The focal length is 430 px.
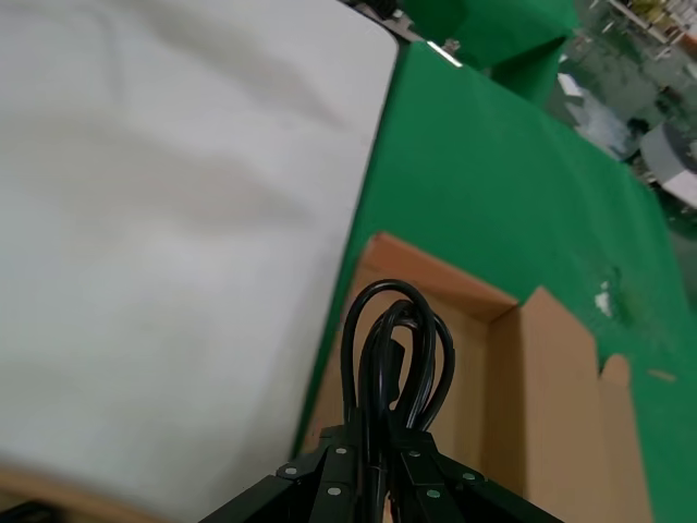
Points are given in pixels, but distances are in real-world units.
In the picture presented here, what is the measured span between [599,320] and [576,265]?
0.090 metres

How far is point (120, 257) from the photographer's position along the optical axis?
349 millimetres

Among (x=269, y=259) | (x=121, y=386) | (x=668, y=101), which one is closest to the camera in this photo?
(x=121, y=386)

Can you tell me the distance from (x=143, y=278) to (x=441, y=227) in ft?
1.165

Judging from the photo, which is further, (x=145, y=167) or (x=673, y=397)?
(x=673, y=397)

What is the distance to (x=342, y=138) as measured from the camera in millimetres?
553

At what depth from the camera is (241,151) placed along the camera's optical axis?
1.525 feet

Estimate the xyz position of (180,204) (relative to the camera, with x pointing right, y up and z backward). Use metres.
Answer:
(-0.160, 0.056, -0.399)

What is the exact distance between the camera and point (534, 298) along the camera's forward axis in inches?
18.83

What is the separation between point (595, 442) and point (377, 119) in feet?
1.590

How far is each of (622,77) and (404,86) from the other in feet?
13.323

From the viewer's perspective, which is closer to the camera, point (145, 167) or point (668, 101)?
point (145, 167)

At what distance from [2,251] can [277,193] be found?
0.786 feet

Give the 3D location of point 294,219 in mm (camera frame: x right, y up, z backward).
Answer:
(-59, 47, -450)

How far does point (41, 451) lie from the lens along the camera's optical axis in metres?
0.266

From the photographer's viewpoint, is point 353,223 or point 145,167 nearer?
point 145,167

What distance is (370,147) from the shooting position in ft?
1.866

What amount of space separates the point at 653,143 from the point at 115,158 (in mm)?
3120

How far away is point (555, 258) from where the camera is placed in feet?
2.053

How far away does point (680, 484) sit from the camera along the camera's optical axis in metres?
0.505

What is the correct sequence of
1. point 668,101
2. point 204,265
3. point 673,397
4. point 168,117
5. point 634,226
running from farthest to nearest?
point 668,101 > point 634,226 > point 673,397 > point 168,117 > point 204,265

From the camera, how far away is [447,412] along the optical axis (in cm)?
41.6

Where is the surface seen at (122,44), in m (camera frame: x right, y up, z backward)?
(-0.254, 0.245, -0.469)
